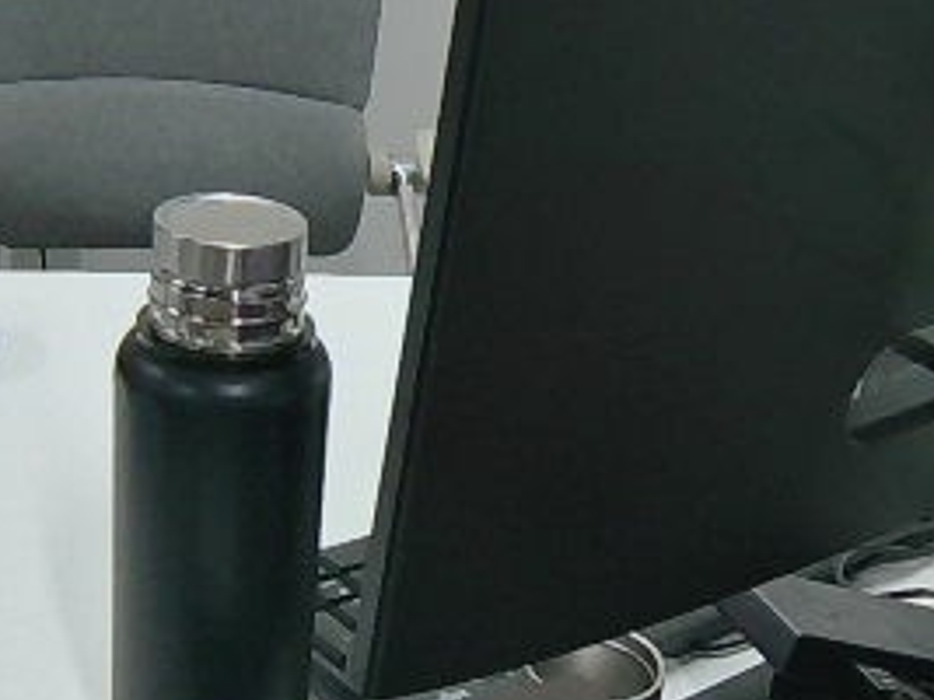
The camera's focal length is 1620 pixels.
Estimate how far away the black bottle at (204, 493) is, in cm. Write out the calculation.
Real size ≈ 6.6 cm
Edge pixels: (118, 492), (321, 496)
Size in the image = √((321 − 118)² + (496 − 492)²) = 203 px
Depth = focal length × real size / size in the image = 1620 × 6.6 / 203 = 52.7 cm
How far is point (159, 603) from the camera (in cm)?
54.6
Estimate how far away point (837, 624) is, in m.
0.663
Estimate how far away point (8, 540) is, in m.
0.735
